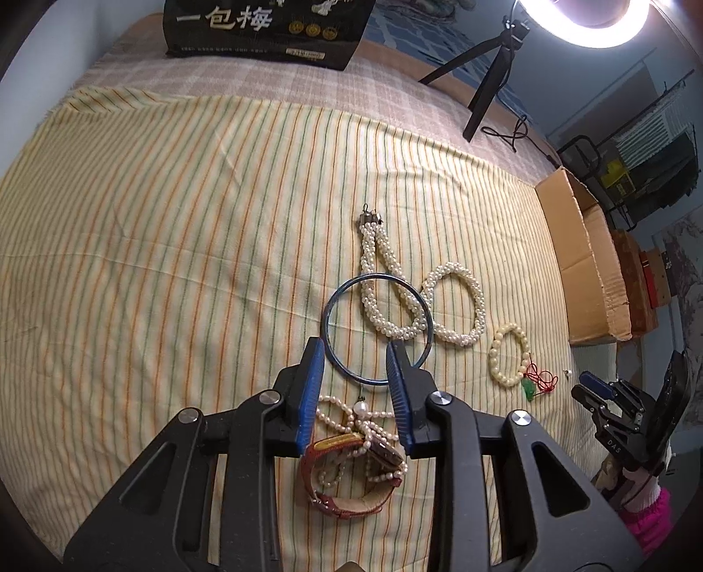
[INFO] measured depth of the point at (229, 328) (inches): 5
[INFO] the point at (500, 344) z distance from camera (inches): 8
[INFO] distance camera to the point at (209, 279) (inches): 5
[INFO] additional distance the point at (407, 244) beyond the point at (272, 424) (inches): 5
